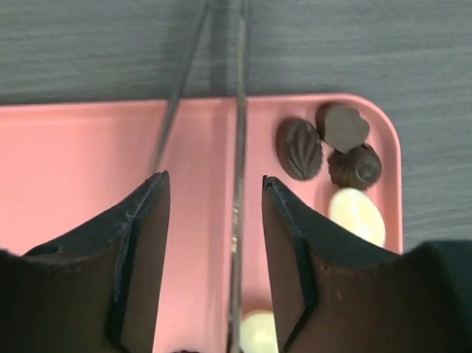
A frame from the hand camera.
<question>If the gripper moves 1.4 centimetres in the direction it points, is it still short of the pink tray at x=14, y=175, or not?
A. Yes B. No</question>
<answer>A</answer>
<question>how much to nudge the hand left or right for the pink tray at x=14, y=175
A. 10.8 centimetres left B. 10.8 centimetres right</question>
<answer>A</answer>
